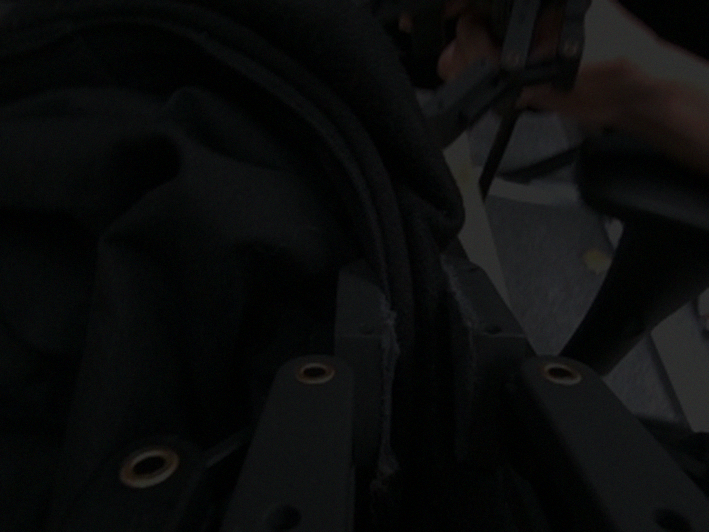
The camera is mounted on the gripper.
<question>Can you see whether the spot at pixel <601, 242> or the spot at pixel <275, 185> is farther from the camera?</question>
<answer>The spot at pixel <601, 242></answer>
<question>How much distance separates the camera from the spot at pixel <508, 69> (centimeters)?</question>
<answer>19.4 cm</answer>
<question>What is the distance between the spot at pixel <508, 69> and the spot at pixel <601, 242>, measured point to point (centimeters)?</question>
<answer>127.7 cm</answer>
